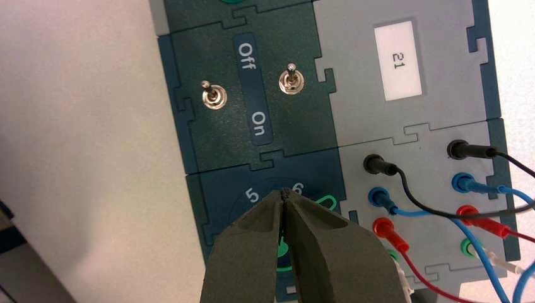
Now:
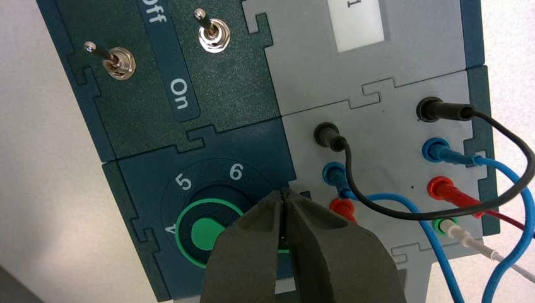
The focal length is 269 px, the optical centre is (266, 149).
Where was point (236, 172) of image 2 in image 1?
[297, 189]
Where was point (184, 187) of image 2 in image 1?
[252, 200]
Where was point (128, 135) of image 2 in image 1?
[211, 153]
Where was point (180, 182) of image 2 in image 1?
[249, 195]
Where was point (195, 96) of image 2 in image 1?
[271, 126]
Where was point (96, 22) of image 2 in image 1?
[201, 65]
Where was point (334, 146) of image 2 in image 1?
[389, 171]
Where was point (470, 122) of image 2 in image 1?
[491, 162]
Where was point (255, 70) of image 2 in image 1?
[320, 109]
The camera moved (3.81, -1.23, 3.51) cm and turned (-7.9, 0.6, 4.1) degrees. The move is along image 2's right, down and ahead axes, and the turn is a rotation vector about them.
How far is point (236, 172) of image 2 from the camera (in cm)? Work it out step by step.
In image 1: (297, 189)
Lens distortion: small
Without the rotation = (297, 189) rotated by (7.9, -0.6, -4.1) degrees = (295, 149)
Parallax in x = 295 - 236 = 59 px
Pixels from centre = 295 - 266 = 29 px
Depth = (focal length · move right - pixels from centre · move ahead) / parallax = (269 · 3.81 - 29 · 3.51) / 59 = (1024.89 - 101.79) / 59 = 923.1 / 59 = 15.6 cm
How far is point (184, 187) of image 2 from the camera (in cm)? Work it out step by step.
In image 1: (252, 200)
Lens distortion: small
Without the rotation = (252, 200) rotated by (7.9, -0.6, -4.1) degrees = (252, 163)
Parallax in x = 252 - 184 = 68 px
Pixels from centre = 252 - 266 = -14 px
Depth = (focal length · move right - pixels from centre · move ahead) / parallax = (269 · 3.81 - (-14) · 3.51) / 68 = (1024.89 - (-49.14)) / 68 = 1074.03 / 68 = 15.8 cm
